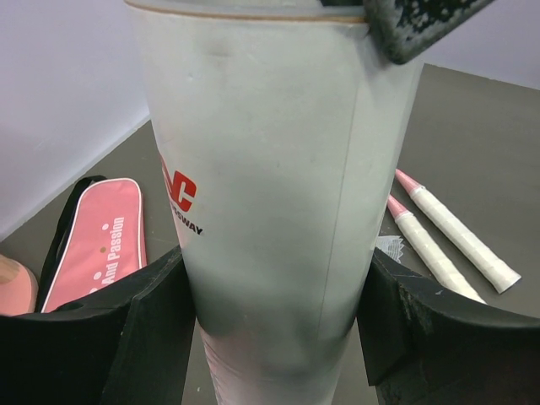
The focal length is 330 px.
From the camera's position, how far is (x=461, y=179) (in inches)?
19.23

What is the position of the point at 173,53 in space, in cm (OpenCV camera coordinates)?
(-1.9, -2.9, 6.3)

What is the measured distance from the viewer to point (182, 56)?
6.2cm

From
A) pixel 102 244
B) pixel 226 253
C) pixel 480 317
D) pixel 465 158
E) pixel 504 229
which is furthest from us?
pixel 465 158

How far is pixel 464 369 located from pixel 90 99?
684 mm

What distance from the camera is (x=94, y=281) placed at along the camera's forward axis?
44.2 centimetres

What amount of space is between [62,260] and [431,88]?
2.256ft

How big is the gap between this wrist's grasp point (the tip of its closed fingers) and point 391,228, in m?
0.35

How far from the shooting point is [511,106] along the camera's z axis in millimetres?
565

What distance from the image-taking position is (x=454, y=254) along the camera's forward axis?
419 mm

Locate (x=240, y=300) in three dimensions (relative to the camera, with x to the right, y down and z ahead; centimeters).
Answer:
(-1.0, 2.8, 9.5)

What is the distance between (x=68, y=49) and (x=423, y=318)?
2.134ft

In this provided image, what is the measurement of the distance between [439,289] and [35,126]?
2.122ft

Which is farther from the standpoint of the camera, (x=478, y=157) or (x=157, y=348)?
(x=478, y=157)

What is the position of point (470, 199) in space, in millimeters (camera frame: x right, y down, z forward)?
(280, -5, 466)

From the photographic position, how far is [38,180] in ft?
1.89

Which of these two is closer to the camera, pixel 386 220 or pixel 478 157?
pixel 386 220

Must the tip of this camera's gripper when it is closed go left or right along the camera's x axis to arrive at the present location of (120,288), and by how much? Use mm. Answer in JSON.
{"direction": "left", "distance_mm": 43}

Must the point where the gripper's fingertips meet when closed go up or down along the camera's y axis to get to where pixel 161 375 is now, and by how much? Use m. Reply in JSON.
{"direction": "down", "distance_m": 0.031}

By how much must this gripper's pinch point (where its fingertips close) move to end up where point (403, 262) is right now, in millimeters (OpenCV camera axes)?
(167, 58, 276)

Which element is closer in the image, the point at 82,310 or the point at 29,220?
the point at 82,310

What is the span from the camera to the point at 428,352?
0.07m

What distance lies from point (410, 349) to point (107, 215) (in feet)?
1.68

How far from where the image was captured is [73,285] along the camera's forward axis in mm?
444

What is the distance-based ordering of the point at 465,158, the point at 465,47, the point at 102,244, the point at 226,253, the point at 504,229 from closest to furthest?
the point at 226,253 < the point at 504,229 < the point at 102,244 < the point at 465,158 < the point at 465,47

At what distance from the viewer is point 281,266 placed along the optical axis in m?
0.09

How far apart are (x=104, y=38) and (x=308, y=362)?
64.9 centimetres
